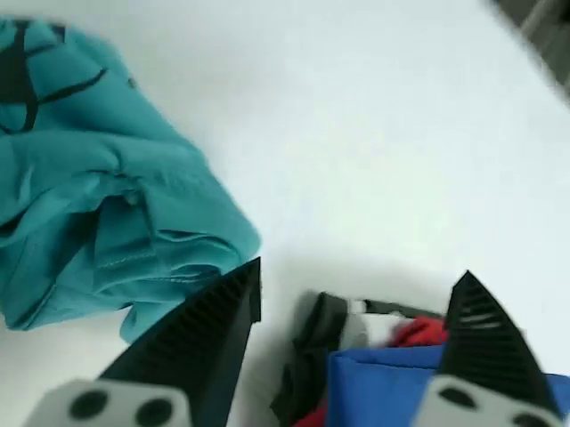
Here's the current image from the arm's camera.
The camera is separated from the surface at (358, 224) by 26 centimeters.
Checking the surface at (529, 296) against the surface at (4, 278), the farther from the camera turns out to be the surface at (529, 296).
Measured in 3D, the distance from the surface at (71, 321) to the surface at (394, 24) is 27 centimeters.
Depth-wise, of the surface at (71, 321) and the surface at (460, 234), the nearer is the surface at (71, 321).
The camera is separated from the surface at (279, 204) by 25 centimeters.
The surface at (529, 296) lies at a distance from the surface at (279, 204) of about 21 centimeters.
The z-distance from the camera to the surface at (394, 24) is 27 centimeters.
